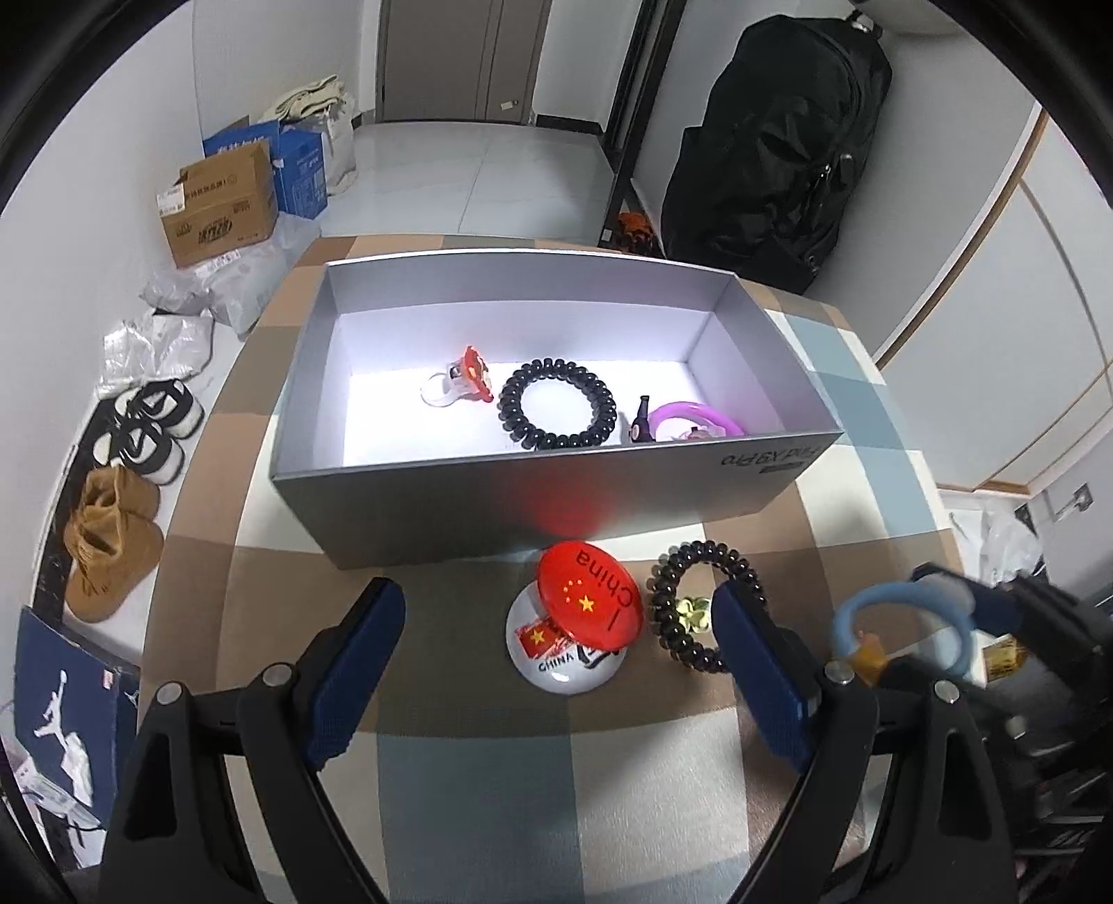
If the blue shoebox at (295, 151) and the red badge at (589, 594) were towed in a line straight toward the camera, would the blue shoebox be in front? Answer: no
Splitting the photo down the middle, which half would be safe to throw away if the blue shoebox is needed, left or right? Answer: right
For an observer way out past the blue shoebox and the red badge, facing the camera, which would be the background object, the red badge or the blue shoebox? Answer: the red badge
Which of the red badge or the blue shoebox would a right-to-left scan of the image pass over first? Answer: the red badge
